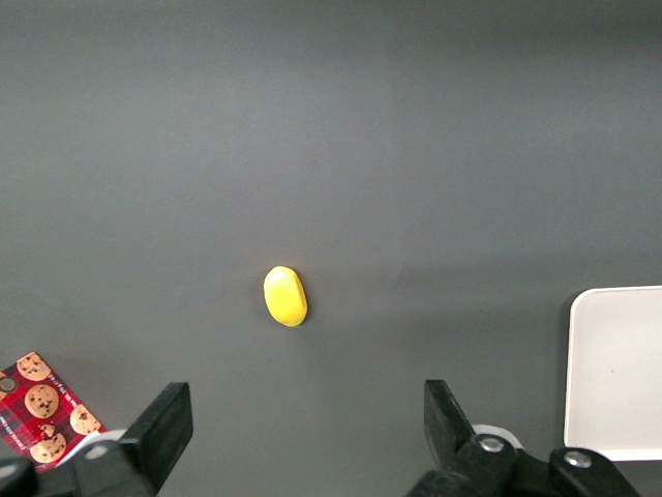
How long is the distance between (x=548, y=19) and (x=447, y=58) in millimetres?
131

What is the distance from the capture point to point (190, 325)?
58.0 cm

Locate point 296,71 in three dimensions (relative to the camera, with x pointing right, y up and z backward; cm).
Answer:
(-4.8, 23.4, -51.4)

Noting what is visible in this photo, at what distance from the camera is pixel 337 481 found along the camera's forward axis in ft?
2.036

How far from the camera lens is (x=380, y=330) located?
0.576m

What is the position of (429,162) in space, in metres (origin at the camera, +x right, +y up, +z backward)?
(0.127, 0.122, -0.532)

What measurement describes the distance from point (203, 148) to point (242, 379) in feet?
1.095

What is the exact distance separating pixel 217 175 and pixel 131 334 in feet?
0.877

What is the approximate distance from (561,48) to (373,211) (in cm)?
31.1

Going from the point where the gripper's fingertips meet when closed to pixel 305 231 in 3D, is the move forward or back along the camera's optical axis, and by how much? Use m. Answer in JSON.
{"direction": "forward", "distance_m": 0.389}

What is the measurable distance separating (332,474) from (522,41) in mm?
665

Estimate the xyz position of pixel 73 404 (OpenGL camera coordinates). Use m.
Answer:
(-0.388, -0.225, -0.595)

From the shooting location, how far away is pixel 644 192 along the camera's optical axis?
535 millimetres

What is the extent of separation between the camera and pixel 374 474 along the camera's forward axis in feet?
2.025

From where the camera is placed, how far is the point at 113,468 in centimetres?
9.6

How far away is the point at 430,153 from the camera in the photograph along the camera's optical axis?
530mm

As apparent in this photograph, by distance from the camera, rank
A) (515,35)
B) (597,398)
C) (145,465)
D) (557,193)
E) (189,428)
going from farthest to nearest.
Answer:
1. (597,398)
2. (557,193)
3. (515,35)
4. (189,428)
5. (145,465)

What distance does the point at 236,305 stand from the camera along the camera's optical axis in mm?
574

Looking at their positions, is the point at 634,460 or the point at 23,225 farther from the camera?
the point at 634,460

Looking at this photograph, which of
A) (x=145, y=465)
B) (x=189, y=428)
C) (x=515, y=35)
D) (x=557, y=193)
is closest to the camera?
(x=145, y=465)

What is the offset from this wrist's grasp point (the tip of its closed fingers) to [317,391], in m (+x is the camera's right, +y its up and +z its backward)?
(-0.013, -0.152, -0.431)

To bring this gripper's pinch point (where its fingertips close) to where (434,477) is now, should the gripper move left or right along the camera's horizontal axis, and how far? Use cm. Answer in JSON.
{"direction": "right", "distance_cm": 3.4}

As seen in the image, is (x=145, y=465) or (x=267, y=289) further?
(x=267, y=289)

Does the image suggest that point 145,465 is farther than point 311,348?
No

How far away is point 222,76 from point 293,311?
0.320 meters

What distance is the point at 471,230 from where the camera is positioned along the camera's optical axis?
548mm

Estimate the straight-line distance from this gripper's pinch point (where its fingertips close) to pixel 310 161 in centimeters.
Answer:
41.1
